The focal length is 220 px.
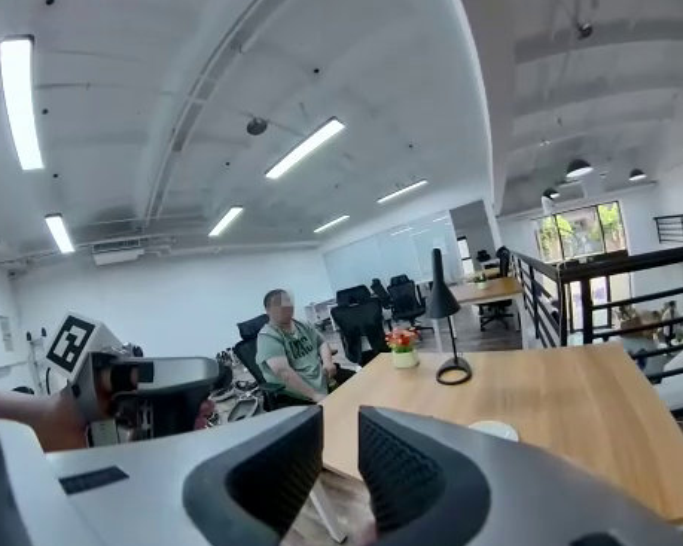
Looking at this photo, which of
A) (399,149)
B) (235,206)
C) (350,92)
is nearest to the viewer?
(350,92)

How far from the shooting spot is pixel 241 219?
556.5 cm

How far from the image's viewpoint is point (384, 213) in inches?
239.67

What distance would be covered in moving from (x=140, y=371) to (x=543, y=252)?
736.0 cm

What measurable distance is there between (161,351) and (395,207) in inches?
255.82

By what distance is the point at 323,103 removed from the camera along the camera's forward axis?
9.047ft

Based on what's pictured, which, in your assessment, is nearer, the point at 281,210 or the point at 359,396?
the point at 359,396

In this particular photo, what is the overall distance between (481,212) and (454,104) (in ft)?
9.233

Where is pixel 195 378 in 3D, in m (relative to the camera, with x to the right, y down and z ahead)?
(-0.133, 0.093, 0.168)

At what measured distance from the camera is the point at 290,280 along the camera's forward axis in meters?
6.392

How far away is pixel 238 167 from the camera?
11.806 ft

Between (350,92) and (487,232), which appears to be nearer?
(350,92)

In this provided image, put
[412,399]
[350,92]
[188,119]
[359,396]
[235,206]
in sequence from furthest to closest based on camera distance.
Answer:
[235,206] → [350,92] → [188,119] → [359,396] → [412,399]

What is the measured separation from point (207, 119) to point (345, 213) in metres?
4.565

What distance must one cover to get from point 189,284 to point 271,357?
177.15 inches

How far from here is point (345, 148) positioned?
4048mm

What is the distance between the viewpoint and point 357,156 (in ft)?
14.581

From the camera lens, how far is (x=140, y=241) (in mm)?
3513

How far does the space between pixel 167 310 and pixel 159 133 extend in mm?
3528

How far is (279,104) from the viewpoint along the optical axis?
2551mm

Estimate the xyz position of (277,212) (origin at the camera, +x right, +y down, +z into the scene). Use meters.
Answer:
(-1.751, -1.703, 6.032)

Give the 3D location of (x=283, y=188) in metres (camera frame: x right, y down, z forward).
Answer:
(-1.297, -1.932, 4.898)

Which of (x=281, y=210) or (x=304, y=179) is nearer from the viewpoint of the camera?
(x=304, y=179)
